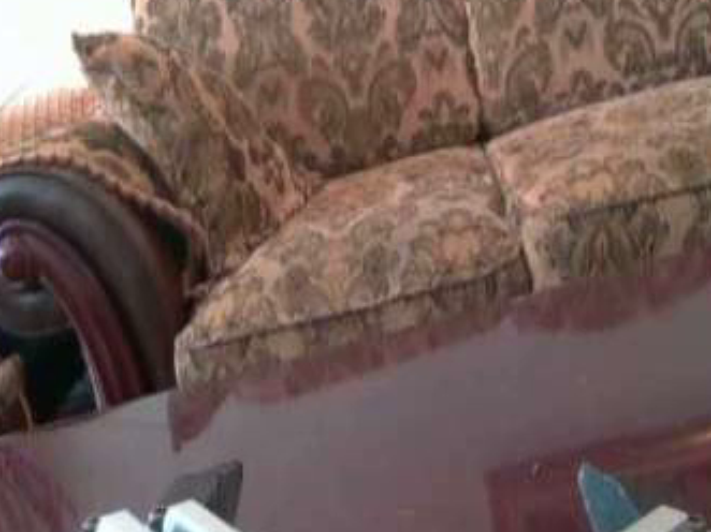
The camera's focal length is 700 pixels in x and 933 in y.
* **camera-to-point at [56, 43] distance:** 1.9m.
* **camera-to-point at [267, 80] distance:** 1.6m.
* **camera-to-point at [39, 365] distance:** 1.2m.
